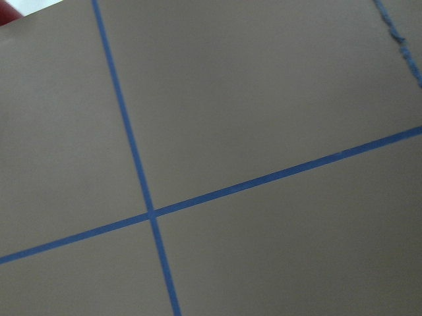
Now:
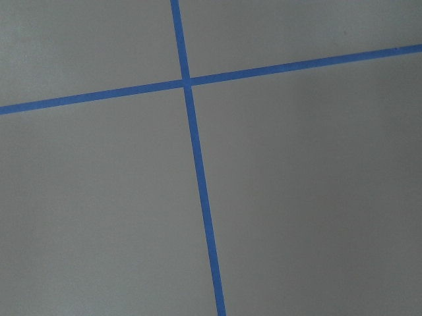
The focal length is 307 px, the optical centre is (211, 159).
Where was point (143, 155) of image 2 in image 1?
[121, 287]
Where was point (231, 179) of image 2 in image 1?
[201, 301]
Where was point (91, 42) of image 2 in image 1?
[72, 191]
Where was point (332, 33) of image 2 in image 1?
[275, 149]
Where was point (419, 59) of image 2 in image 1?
[364, 159]
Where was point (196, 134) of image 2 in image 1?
[165, 261]
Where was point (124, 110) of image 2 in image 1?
[102, 247]
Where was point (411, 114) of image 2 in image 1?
[367, 215]
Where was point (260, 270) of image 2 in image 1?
out of view
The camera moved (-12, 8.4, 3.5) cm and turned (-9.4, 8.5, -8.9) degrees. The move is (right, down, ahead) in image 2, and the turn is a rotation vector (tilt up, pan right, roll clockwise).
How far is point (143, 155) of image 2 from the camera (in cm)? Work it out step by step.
In image 1: (121, 287)
Lens distortion: small
Corrected for the turn = (121, 287) rotated by (9.4, -8.5, 8.9) degrees = (60, 218)
Shift in x = 60 − 143 = -83 px
Pixels from centre = 60 − 211 = -151 px
Depth = (focal length × move right − pixels from centre × move ahead) ÷ shift = (307 × (-12) − (-151) × 3.5) ÷ (-83) = (-3684 − (-528.5)) ÷ (-83) = -3155.5 ÷ (-83) = 38.0 cm
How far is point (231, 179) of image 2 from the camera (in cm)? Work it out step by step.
In image 1: (201, 301)
Lens distortion: small
Corrected for the turn = (201, 301) rotated by (9.4, -8.5, 8.9) degrees = (139, 239)
Shift in x = 139 − 231 = -92 px
Pixels from centre = 139 − 211 = -72 px
Depth = (focal length × move right − pixels from centre × move ahead) ÷ shift = (307 × (-12) − (-72) × 3.5) ÷ (-92) = (-3684 − (-252)) ÷ (-92) = -3432 ÷ (-92) = 37.3 cm
